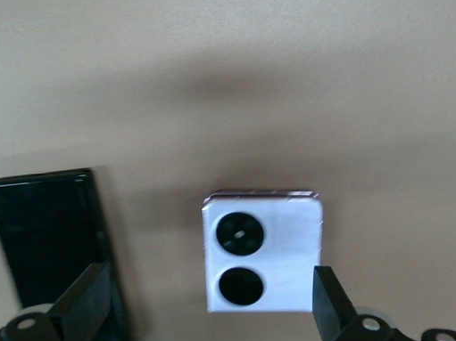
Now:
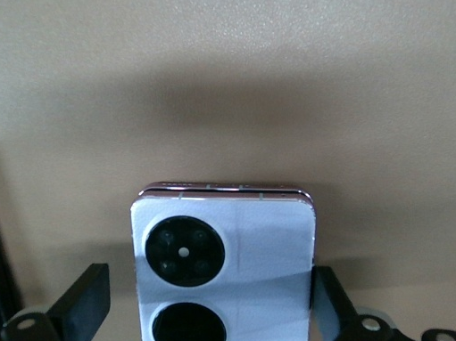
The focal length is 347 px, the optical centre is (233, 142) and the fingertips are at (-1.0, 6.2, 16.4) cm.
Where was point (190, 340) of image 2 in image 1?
[241, 291]
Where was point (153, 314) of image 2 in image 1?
[218, 274]
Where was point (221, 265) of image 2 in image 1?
[262, 242]
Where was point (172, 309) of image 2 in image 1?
[230, 271]
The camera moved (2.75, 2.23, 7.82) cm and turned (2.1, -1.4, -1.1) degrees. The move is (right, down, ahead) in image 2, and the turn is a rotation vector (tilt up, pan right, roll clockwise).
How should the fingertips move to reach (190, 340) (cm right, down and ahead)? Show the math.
Same point in image 1: (241, 291)
Lens distortion: small
With the camera's turn undone = (241, 291) rotated by (-2.1, 1.4, 1.1) degrees = (247, 307)
Disparity in x = 247 − 190 = 57 px
Pixels from centre = 247 − 233 = 14 px
Depth = (focal length × move right − pixels from centre × move ahead) ÷ disparity = (347 × 2.75 − 14 × 7.82) ÷ 57 = (954.25 − 109.48) ÷ 57 = 844.77 ÷ 57 = 14.8 cm
Right of the camera = (x − centre x) × depth ÷ focal length = (190 − 233) × 14.8 ÷ 347 = -1.8 cm
Down from the camera = (y − centre y) × depth ÷ focal length = (340 − 142) × 14.8 ÷ 347 = 8.4 cm
From the fingertips = (right, down, depth) − fingertips = (-1.8, 8.4, 14.8) − (-1.0, 6.2, 16.4) = (-0.8, 2.2, -1.6) cm
Between the fingers? no
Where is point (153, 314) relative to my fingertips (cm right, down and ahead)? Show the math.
Same point in image 1: (218, 274)
Lens distortion: small
With the camera's turn undone = (218, 274) rotated by (-2.1, 1.4, 1.1) degrees = (224, 288)
Disparity in x = 224 − 153 = 71 px
Pixels from centre = 224 − 233 = -9 px
Depth = (focal length × move right − pixels from centre × move ahead) ÷ disparity = (347 × 2.75 − (-9) × 7.82) ÷ 71 = (954.25 − (-70.38)) ÷ 71 = 1024.63 ÷ 71 = 14.4 cm
Right of the camera = (x − centre x) × depth ÷ focal length = (153 − 233) × 14.4 ÷ 347 = -3.3 cm
Down from the camera = (y − centre y) × depth ÷ focal length = (314 − 142) × 14.4 ÷ 347 = 7.1 cm
From the fingertips = (right, down, depth) − fingertips = (-3.3, 7.1, 14.4) − (-1.0, 6.2, 16.4) = (-2.3, 0.9, -2.0) cm
Between the fingers? maybe
